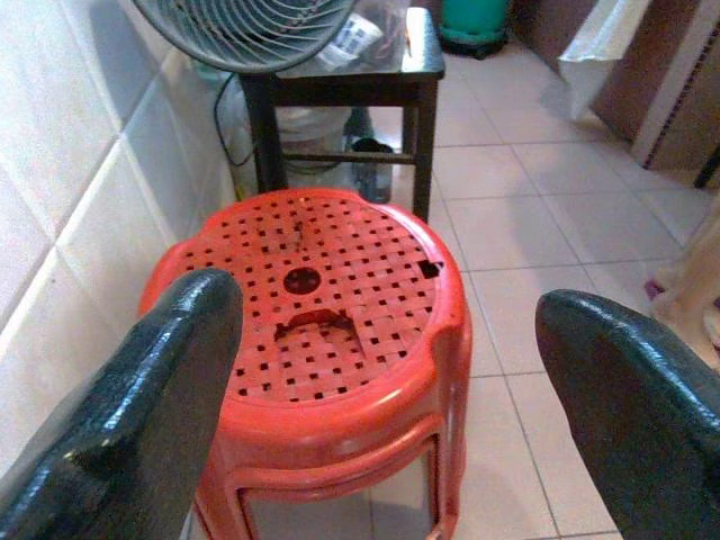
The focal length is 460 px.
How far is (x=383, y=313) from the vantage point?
41.0 centimetres

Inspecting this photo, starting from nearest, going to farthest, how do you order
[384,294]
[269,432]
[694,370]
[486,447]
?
1. [694,370]
2. [269,432]
3. [384,294]
4. [486,447]

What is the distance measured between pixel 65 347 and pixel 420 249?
353 mm

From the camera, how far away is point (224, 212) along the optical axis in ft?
1.65

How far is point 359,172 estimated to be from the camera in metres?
1.15

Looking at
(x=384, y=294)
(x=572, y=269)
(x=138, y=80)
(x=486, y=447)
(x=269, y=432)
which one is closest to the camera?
(x=269, y=432)

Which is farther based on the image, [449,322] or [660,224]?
[660,224]

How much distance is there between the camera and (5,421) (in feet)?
1.16

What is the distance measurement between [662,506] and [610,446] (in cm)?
1.2

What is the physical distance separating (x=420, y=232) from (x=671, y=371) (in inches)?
16.76

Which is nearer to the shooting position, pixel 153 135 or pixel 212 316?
pixel 212 316

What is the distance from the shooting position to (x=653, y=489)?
68mm

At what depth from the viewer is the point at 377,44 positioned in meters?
0.82

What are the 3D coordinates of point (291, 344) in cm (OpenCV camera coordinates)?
(-6.3, 6.3, 39.6)

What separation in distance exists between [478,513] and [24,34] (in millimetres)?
843

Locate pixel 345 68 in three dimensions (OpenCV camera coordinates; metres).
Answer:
(-0.034, -0.374, 0.837)

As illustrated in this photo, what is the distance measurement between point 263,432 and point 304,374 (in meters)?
0.06

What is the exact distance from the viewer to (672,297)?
3.085 feet

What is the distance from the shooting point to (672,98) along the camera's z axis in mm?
1209

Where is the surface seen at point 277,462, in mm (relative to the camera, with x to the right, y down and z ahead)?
(-69, 150, 360)

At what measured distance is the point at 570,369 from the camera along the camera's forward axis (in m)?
0.09

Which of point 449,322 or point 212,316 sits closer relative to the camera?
point 212,316

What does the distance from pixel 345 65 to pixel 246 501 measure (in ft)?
2.38
